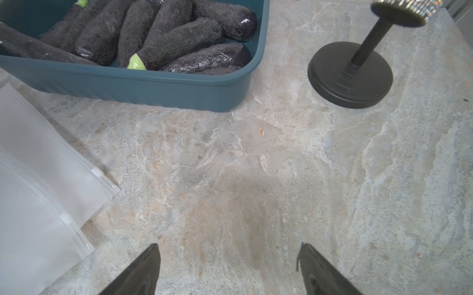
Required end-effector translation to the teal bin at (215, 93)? 0.6 inches to the left, 2.5 inches up, 5.0 inches forward
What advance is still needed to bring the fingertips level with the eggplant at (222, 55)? 7.4 inches
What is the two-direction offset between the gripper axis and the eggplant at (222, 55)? 0.4 inches to the left, 4.0 inches up
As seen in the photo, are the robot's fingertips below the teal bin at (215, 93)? yes
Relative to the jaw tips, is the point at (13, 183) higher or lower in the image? higher
